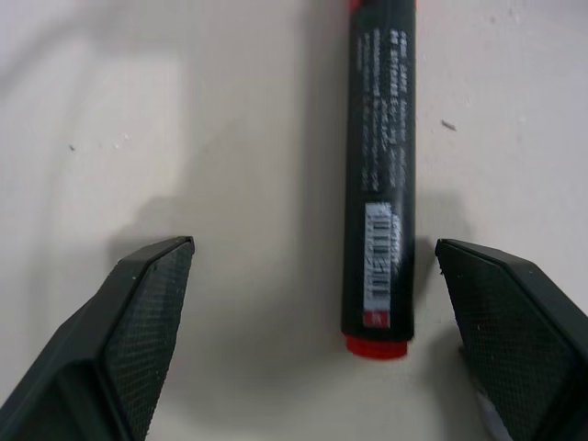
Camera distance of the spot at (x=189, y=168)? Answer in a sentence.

Looking through the camera, the spot at (x=189, y=168) is about 4.1 inches away.

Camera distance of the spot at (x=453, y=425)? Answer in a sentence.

Looking through the camera, the spot at (x=453, y=425) is about 3.9 inches away.

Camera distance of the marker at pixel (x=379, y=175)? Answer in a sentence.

Looking through the camera, the marker at pixel (x=379, y=175) is about 3.5 inches away.

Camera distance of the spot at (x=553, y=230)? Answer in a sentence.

Looking through the camera, the spot at (x=553, y=230) is about 4.0 inches away.

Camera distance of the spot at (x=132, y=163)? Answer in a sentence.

Looking through the camera, the spot at (x=132, y=163) is about 4.2 inches away.

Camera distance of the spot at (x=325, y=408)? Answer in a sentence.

Looking through the camera, the spot at (x=325, y=408) is about 3.9 inches away.

